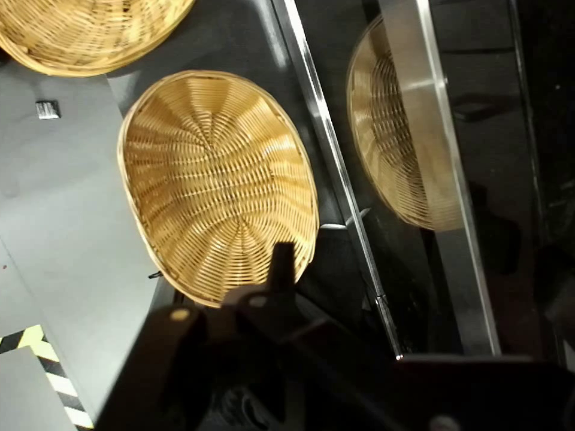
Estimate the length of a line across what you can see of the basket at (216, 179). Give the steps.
Physical span ≈ 16.2 cm
Edge pixels: (133, 211), (306, 153)
Span in pixels = √((306 − 133)² + (211 − 153)²) = 182 px
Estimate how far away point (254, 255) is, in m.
0.467
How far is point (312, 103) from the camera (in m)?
0.411
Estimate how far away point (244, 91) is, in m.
0.380
